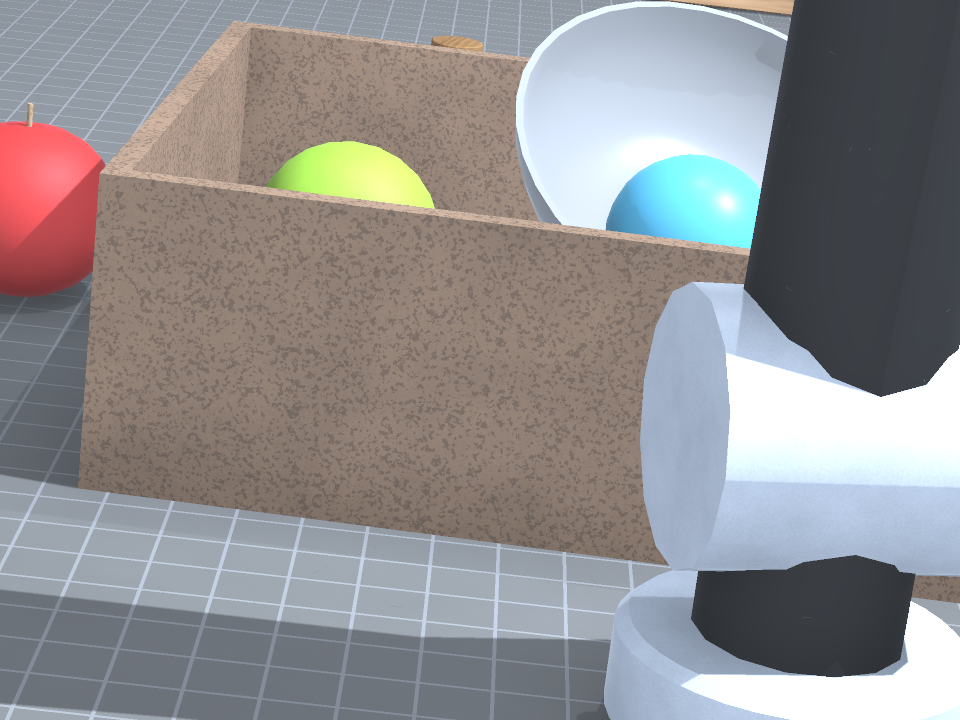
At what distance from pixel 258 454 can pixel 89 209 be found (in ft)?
0.765

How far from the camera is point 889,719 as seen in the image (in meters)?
0.760

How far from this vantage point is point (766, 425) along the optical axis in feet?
2.417

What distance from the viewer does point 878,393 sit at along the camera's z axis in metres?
0.746

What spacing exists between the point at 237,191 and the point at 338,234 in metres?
0.039

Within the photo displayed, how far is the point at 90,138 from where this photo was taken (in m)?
1.441

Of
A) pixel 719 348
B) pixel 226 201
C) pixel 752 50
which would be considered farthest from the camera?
pixel 752 50

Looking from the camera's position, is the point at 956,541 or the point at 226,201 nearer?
the point at 956,541

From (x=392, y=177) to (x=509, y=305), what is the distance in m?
0.223

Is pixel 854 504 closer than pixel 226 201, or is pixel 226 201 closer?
pixel 854 504

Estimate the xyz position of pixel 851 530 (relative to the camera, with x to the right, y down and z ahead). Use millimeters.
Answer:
(109, 50, 754)

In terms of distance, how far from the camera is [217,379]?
92.9 centimetres

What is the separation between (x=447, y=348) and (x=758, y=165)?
217mm

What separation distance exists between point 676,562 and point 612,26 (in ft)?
1.107

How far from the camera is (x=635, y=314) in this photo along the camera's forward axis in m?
0.911

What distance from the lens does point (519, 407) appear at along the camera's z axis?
92.4cm

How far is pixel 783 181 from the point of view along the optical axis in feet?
2.434

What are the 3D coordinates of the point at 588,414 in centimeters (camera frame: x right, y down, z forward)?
(3.9, 2.0, 92.4)

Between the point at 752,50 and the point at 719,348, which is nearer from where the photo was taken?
the point at 719,348

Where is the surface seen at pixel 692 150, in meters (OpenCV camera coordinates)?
(0.089, -0.088, 1.075)

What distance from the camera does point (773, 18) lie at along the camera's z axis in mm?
2057

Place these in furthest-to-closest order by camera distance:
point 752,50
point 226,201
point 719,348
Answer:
point 752,50 → point 226,201 → point 719,348
